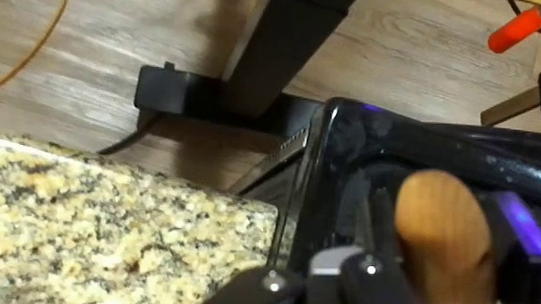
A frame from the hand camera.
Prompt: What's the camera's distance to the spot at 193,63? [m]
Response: 1.287 meters

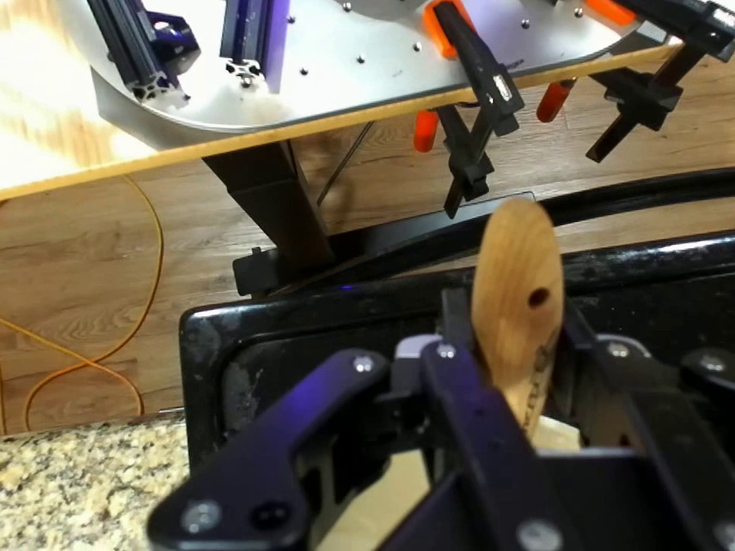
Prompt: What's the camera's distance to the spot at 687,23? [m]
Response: 0.365 meters

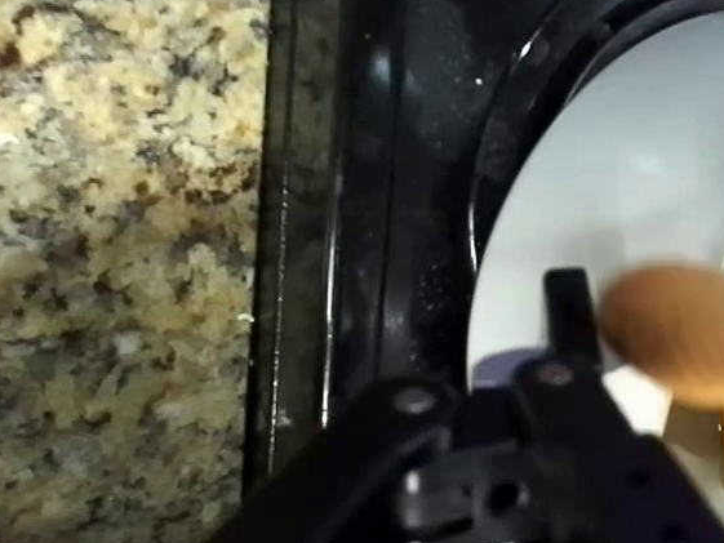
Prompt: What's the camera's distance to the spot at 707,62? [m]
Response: 0.241 meters

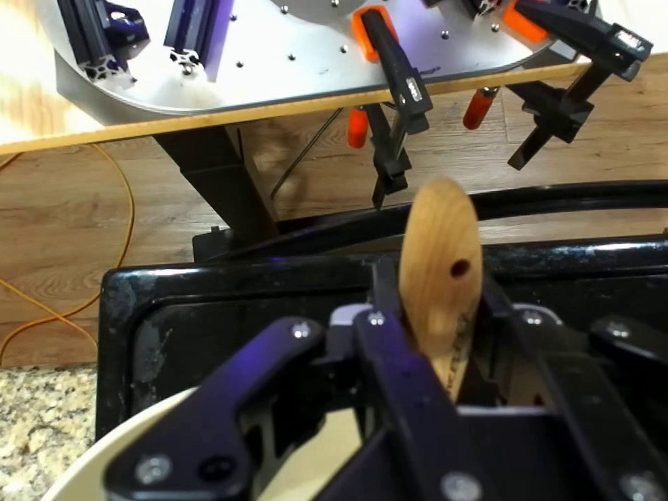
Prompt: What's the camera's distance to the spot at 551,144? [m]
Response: 1.303 meters

